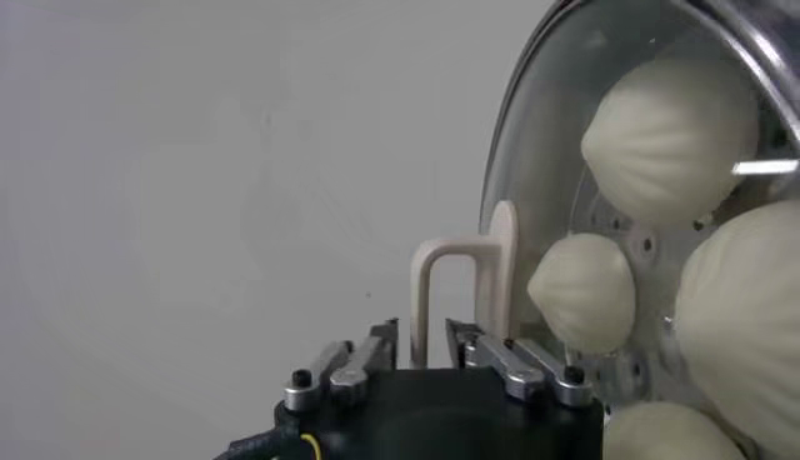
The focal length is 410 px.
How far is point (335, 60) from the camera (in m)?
0.523
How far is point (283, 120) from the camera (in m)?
0.531
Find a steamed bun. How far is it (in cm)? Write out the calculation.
Pixel: (673, 128)
Opposite edges: (604, 98), (730, 169)
Apparent size = sqrt((730 - 604)**2 + (169 - 98)**2) = 145 px
Actual size ~ 6.1 cm
Distance from the camera = focal length * actual size / apparent size = 410 * 6.1 / 145 = 17.2 cm
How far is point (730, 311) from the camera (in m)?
0.120
